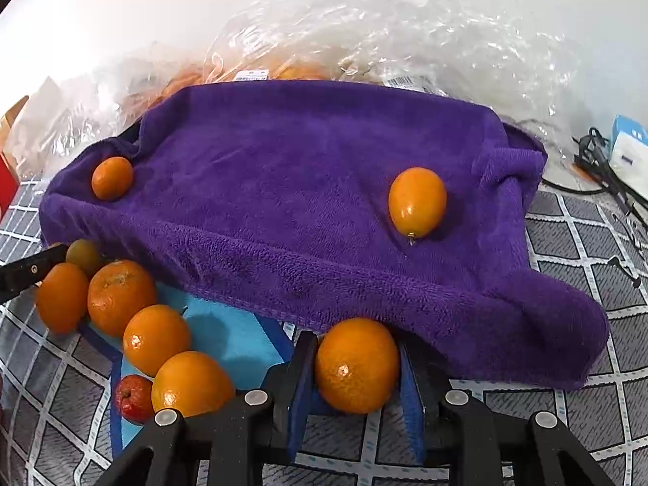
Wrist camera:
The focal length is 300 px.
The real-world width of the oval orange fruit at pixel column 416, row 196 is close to 3.0 centimetres.
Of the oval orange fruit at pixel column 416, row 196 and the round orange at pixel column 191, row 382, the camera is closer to the round orange.
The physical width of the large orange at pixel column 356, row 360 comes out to 2.9 centimetres.
